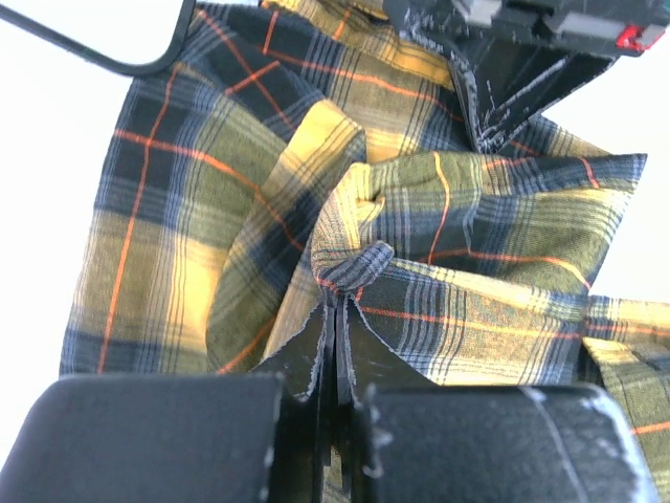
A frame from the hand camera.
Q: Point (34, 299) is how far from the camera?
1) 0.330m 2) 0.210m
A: 2
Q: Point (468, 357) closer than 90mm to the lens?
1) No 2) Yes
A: 1
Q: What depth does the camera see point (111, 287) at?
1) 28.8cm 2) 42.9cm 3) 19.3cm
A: 3
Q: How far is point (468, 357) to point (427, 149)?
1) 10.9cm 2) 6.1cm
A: 1
